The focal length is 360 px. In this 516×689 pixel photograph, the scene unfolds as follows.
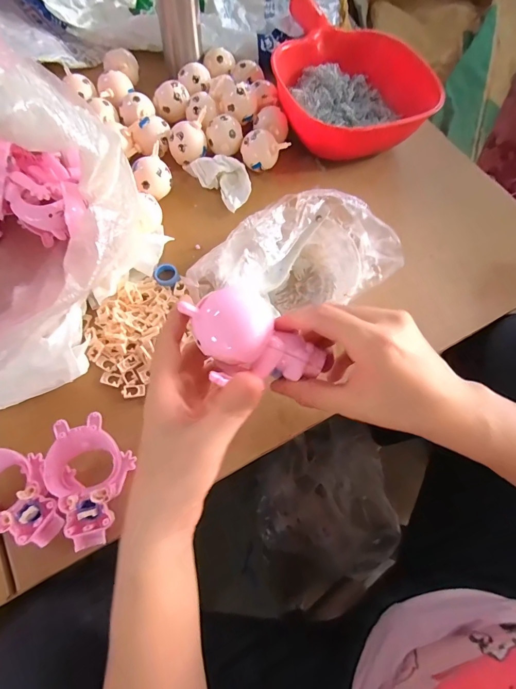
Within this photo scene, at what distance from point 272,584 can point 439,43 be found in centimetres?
102.2

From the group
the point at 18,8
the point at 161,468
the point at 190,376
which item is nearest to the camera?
the point at 161,468

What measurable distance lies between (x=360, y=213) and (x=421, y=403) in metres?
0.255

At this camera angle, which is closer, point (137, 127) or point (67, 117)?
point (67, 117)

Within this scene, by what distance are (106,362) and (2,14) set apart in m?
0.558

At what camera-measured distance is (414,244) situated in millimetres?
454

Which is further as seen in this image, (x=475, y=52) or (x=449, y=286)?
(x=475, y=52)

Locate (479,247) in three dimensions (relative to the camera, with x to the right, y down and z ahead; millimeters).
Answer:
(283, -123, 454)

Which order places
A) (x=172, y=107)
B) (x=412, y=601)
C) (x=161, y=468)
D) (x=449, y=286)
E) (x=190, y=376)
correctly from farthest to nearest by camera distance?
1. (x=172, y=107)
2. (x=449, y=286)
3. (x=412, y=601)
4. (x=190, y=376)
5. (x=161, y=468)

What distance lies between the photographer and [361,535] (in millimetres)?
627

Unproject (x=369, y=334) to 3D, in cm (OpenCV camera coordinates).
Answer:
(6.6, -0.6, 21.0)

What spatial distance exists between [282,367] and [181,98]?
44.2cm

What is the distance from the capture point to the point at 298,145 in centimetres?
50.5

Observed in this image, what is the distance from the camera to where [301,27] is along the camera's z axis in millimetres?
542

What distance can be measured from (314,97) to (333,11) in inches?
7.10

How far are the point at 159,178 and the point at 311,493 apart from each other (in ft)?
1.900

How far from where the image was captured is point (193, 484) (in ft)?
0.661

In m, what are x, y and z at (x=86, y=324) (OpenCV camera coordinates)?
(-0.185, -0.021, 0.384)

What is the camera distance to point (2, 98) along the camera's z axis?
25.2cm

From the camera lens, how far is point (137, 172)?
0.425 m

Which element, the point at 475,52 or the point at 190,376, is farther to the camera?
the point at 475,52

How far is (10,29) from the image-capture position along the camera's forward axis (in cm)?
50.8

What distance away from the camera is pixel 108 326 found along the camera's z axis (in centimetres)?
37.2
